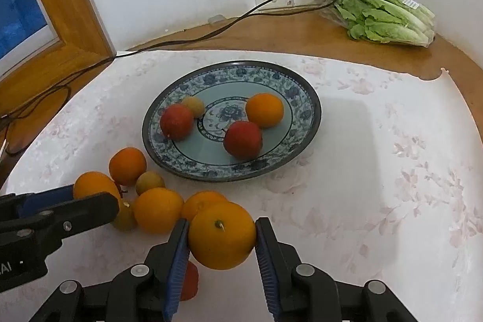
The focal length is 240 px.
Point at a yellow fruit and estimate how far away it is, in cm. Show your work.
Pixel: (159, 206)
Edges: (150, 233), (162, 187)
Apparent span = √((162 - 150)² + (233 - 187)²) = 48 px
Real span ≈ 3.5 cm
Distance from the camera = focal length · real span / apparent span = 240 · 3.5 / 48 = 17.5 cm
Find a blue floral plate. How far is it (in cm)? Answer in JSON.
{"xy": [224, 87], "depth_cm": 27.4}
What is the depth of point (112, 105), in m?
0.310
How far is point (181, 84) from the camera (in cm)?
27.6
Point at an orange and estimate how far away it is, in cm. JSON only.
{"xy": [222, 234], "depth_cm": 9.8}
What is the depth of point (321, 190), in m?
0.177
